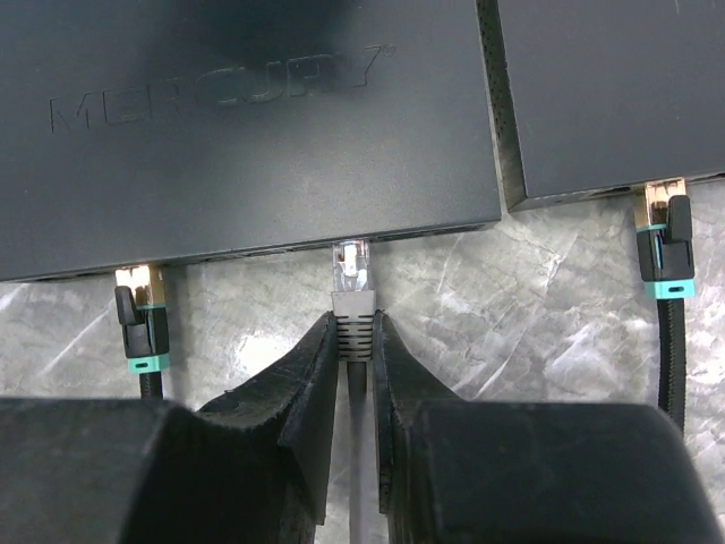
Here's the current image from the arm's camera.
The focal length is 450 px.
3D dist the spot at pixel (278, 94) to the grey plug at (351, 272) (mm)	57
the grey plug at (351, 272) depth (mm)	140
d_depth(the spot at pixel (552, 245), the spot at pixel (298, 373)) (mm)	55
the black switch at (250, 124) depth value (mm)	132
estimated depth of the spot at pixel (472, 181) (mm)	126
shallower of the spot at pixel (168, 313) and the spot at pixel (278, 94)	spot at pixel (278, 94)
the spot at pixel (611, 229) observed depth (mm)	146
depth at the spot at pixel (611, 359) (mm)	145
